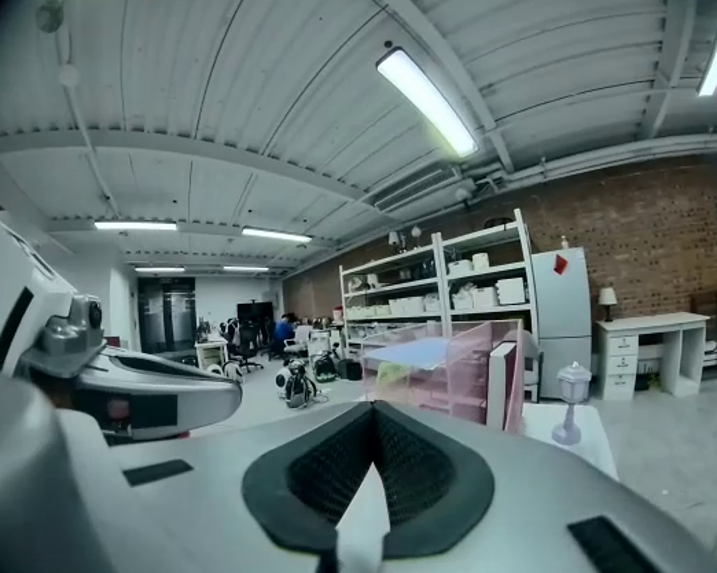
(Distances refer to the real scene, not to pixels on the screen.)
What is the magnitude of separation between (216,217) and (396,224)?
10.633 feet

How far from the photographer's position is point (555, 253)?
148.8 cm

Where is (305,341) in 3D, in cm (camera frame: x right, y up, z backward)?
(-125.2, -128.0, -469.6)

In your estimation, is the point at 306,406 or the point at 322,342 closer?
the point at 306,406

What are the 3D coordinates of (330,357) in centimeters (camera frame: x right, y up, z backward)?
(-49.6, -122.9, -343.6)

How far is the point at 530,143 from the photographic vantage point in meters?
1.733

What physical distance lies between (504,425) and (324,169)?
292.0 cm

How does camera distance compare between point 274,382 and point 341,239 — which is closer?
point 274,382

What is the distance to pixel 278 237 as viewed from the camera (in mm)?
3512

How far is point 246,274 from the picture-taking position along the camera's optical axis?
535.3cm

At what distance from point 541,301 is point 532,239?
97.1cm

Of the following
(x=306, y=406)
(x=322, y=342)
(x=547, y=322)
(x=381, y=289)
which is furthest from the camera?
(x=322, y=342)

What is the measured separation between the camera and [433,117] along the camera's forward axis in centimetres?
128.1

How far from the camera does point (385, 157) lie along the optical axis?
232.2 cm

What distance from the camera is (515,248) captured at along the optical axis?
222.1cm

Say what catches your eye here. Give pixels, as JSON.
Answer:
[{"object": "organizer", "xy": [444, 367]}]

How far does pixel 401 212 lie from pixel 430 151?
1087 millimetres

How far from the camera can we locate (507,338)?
0.470 metres
